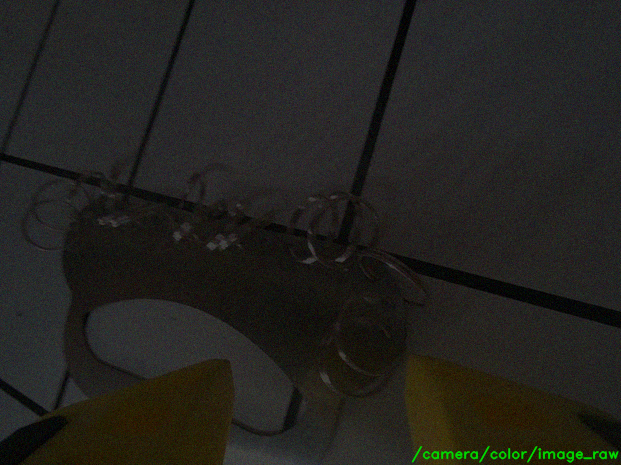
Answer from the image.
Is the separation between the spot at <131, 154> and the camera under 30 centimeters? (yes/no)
Yes.
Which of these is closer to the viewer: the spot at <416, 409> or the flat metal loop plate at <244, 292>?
spot at <416, 409>
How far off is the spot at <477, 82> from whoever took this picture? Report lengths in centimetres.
11.7
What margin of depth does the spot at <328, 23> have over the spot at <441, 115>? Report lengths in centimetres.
2.2
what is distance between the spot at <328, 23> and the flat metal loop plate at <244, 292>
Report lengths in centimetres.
10.3
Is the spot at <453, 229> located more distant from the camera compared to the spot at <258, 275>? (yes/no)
No.
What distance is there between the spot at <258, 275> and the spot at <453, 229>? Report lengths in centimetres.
6.5
